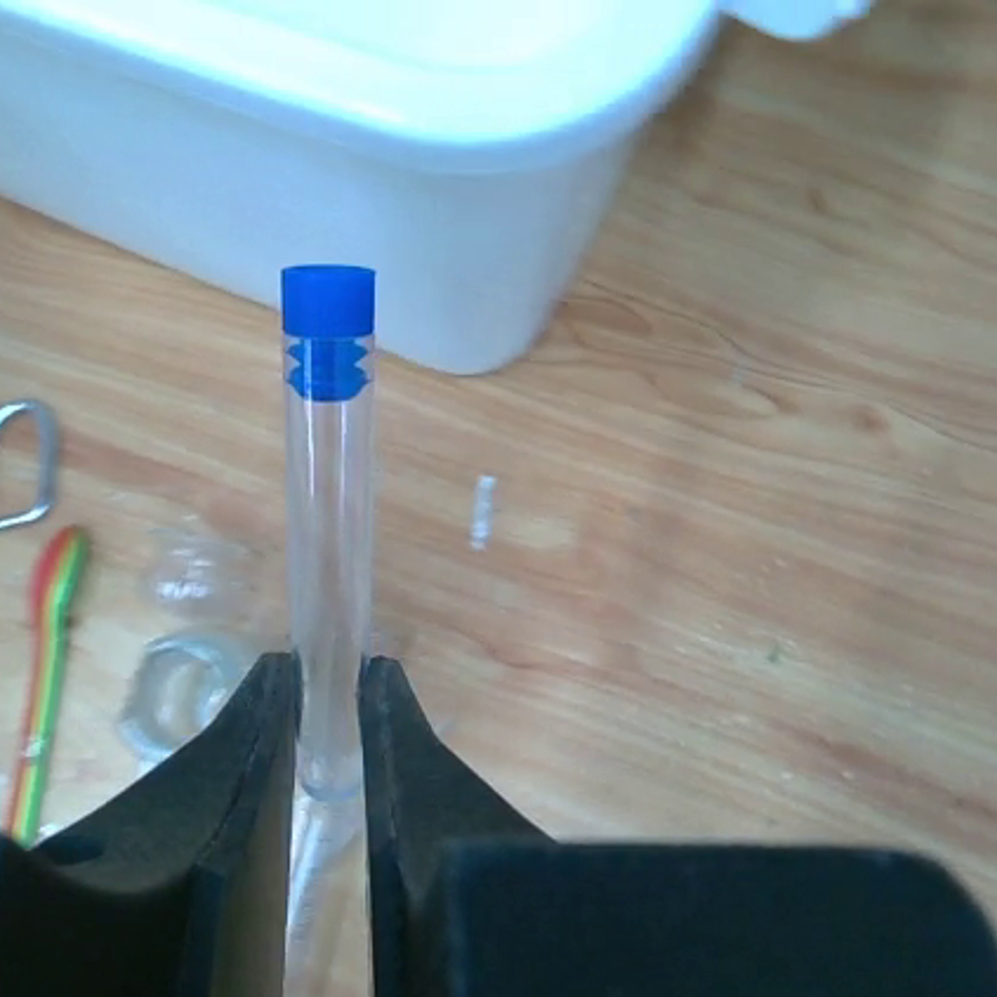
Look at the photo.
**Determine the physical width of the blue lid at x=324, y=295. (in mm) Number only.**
12

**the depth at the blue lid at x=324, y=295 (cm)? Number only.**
11.9

